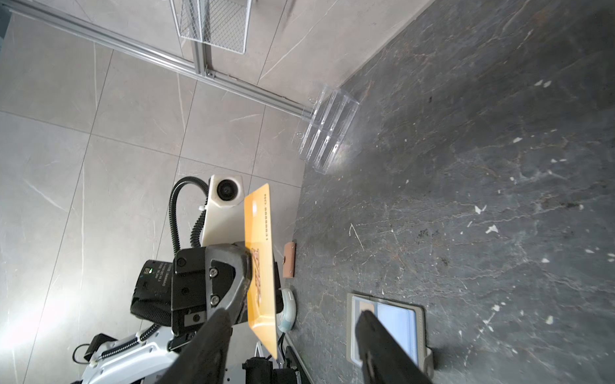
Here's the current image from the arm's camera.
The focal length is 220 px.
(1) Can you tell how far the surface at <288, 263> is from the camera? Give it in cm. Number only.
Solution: 73.4
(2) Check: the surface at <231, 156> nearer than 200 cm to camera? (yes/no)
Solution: Yes.
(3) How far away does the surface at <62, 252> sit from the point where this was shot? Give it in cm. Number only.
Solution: 59.7
